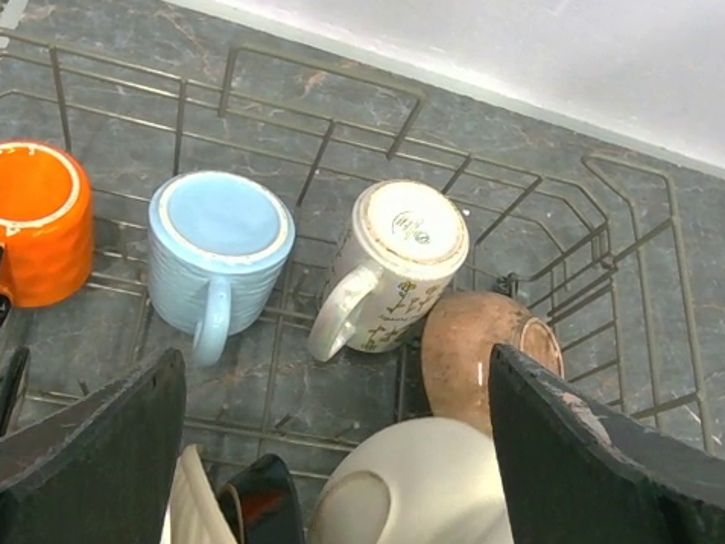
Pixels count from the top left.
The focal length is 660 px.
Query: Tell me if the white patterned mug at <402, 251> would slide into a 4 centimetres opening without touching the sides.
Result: Nope.
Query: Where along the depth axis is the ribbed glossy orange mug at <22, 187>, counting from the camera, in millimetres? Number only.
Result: 426
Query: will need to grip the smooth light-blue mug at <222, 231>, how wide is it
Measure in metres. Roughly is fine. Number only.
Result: 0.09
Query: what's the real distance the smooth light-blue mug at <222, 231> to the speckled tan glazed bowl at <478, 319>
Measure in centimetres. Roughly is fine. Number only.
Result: 19
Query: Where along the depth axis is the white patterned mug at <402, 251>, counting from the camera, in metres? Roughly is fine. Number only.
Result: 0.45
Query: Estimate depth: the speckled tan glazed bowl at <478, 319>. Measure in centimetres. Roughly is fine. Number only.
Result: 47
